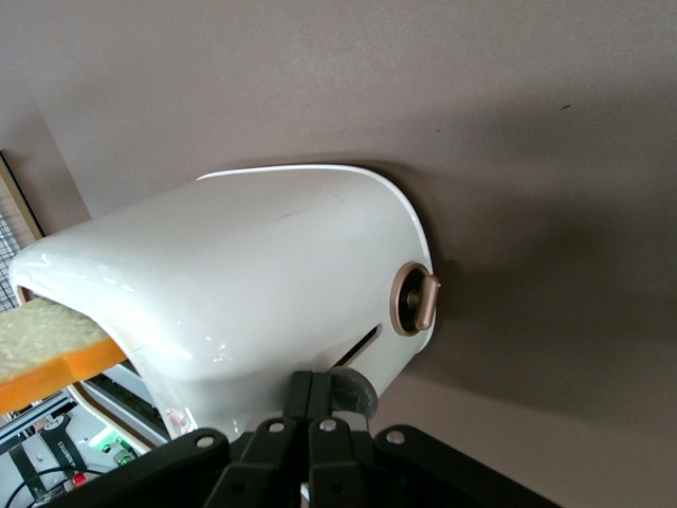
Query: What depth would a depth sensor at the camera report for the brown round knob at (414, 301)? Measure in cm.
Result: Approx. 21.6 centimetres.
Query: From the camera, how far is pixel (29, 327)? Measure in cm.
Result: Approx. 18.5 centimetres.
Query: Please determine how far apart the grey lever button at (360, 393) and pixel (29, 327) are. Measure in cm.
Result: Approx. 15.5 centimetres.
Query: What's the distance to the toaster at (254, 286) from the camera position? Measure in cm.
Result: Approx. 15.6 centimetres.
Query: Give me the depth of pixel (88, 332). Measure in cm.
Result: Approx. 17.7 centimetres.
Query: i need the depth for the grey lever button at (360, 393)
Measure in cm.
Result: Approx. 14.9 centimetres.
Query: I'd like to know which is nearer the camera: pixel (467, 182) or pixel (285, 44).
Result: Pixel (467, 182).
